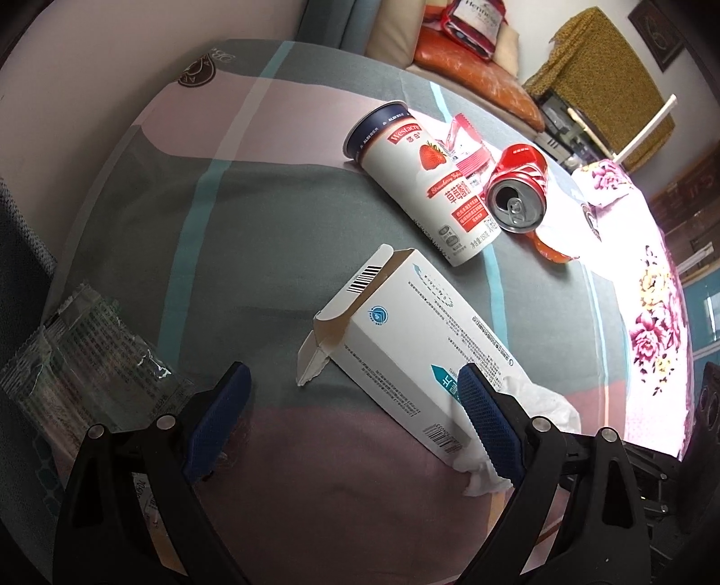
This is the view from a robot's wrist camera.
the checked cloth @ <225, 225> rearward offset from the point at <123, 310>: 4cm.
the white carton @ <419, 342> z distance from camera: 13cm.
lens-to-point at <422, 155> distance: 15cm.
